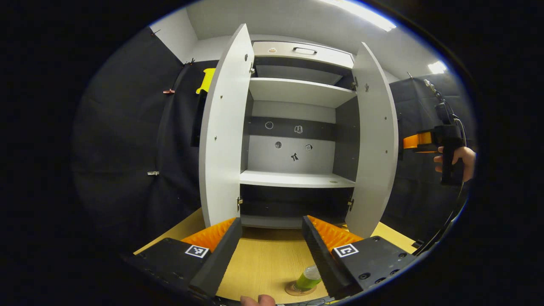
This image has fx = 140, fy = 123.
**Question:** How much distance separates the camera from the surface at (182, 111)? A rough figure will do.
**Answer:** 0.84 m or so.

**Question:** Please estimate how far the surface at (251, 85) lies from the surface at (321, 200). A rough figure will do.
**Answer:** Best guess: 0.81 m.

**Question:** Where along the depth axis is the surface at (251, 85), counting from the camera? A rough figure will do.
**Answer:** Approximately 0.54 m.

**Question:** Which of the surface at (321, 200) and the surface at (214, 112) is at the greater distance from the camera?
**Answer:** The more distant is the surface at (321, 200).

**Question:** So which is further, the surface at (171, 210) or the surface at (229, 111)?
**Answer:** The surface at (171, 210), I'd say.

